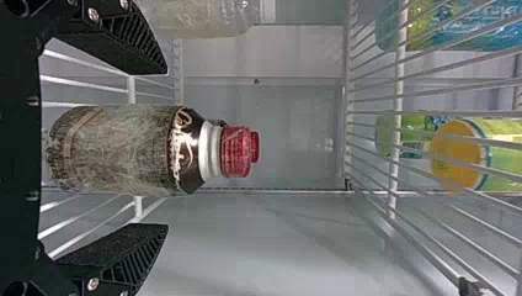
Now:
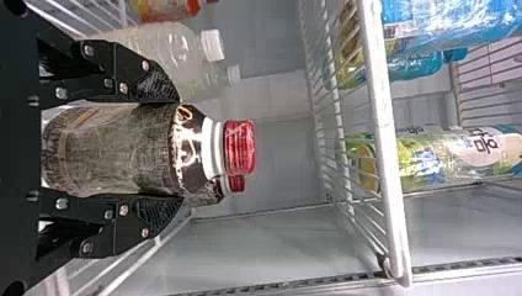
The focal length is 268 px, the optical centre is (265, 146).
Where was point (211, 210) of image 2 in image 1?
hidden
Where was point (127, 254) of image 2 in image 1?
[94, 227]
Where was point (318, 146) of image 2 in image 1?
[345, 121]
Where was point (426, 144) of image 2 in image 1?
out of view
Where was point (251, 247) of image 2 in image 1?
[260, 235]
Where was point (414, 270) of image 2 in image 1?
out of view
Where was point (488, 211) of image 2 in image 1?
out of view
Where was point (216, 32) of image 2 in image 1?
out of view
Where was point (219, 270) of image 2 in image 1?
[221, 265]
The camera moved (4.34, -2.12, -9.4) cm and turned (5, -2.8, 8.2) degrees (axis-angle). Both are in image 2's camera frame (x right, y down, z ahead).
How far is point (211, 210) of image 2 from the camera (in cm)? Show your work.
In image 1: hidden, so can't triangulate
Depth: about 55.5 cm
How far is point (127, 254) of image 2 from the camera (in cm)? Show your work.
In image 1: (94, 227)
Lens distortion: small
With the camera's turn undone = (94, 227) rotated by (-5, 2.8, -8.2) degrees = (121, 274)
Parallax in y = 274 - 254 = 20 px
Pixels from centre = 274 - 146 = 128 px
Depth = (focal length * move down - pixels from centre * move ahead) / parallax = (268 * (-2.12) - 128 * (-9.4)) / 20 = (-568.16 - (-1203.2)) / 20 = 635.04 / 20 = 31.8 cm
